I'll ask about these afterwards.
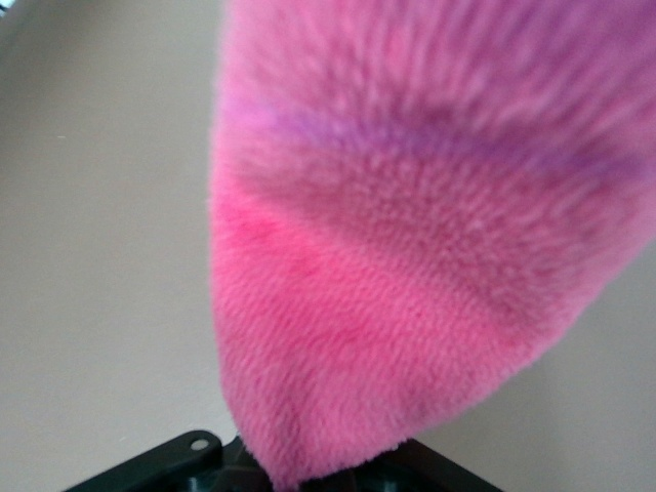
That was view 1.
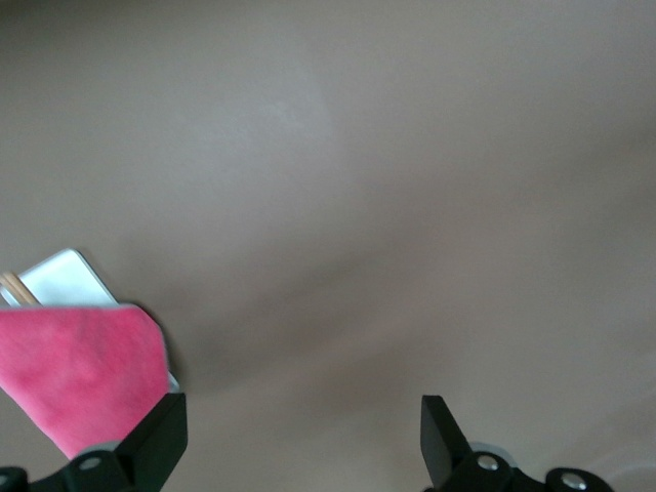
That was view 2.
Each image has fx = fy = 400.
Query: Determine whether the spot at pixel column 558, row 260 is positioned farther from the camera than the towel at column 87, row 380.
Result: Yes
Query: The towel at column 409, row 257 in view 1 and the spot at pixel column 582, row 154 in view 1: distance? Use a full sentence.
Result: Taking depth into account, the towel at column 409, row 257 in view 1 and the spot at pixel column 582, row 154 in view 1 are 0.048 metres apart.
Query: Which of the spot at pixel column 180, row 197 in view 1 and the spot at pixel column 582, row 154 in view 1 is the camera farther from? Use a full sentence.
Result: Depth comparison of the spot at pixel column 180, row 197 in view 1 and the spot at pixel column 582, row 154 in view 1: the farther is the spot at pixel column 180, row 197 in view 1.
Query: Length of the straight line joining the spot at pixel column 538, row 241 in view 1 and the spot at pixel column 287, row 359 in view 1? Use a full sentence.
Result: The distance of the spot at pixel column 538, row 241 in view 1 from the spot at pixel column 287, row 359 in view 1 is about 0.068 metres.
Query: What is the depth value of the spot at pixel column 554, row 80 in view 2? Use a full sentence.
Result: The camera is separated from the spot at pixel column 554, row 80 in view 2 by 0.557 metres.
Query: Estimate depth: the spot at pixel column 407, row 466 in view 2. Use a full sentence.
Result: Measured from the camera, the spot at pixel column 407, row 466 in view 2 is 0.662 metres away.
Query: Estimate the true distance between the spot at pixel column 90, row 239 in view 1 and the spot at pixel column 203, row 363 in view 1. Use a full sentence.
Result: Measured point to point, the spot at pixel column 90, row 239 in view 1 and the spot at pixel column 203, row 363 in view 1 are 0.150 metres apart.
